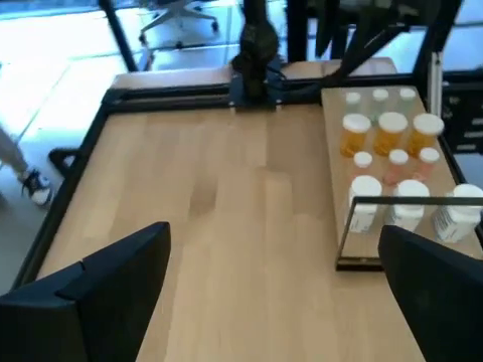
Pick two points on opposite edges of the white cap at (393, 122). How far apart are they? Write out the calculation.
True size ≈ 4.6 cm
Edge pixels: (378, 122), (407, 122)
Size in pixels = 407 - 378 = 29 px
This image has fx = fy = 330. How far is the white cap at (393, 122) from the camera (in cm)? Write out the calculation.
Distance from the camera = focal length × true size / size in pixels = 330 × 4.6 / 29 = 52.3 cm
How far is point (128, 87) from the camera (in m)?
0.853
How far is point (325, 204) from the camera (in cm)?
58.0
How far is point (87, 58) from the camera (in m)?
2.699
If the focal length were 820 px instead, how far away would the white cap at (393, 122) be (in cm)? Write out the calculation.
Distance from the camera = focal length × true size / size in pixels = 820 × 4.6 / 29 = 130.1 cm
